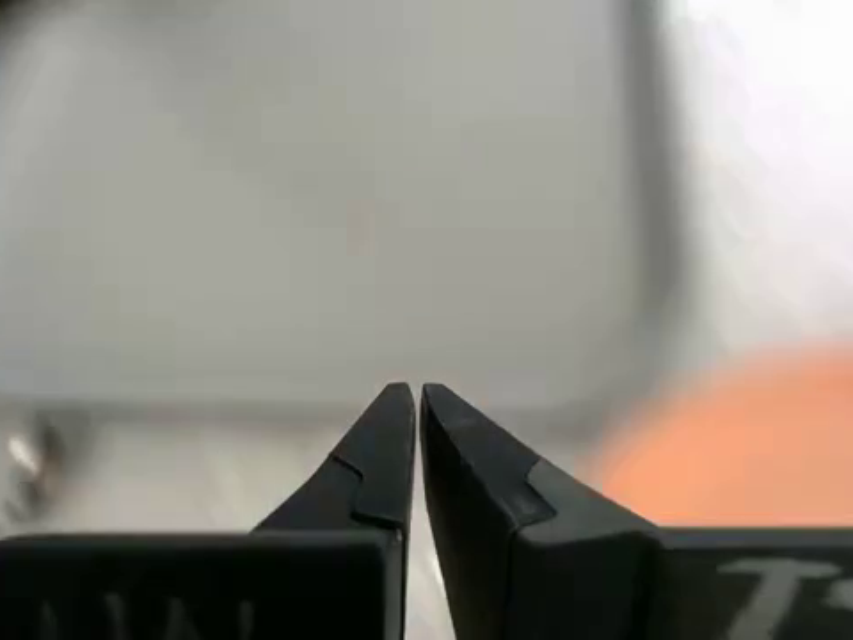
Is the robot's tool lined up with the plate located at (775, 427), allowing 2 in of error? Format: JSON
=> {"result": false}
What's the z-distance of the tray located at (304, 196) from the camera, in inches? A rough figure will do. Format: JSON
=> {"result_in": 13}
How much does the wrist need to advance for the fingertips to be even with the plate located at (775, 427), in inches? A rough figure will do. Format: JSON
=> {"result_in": 3}
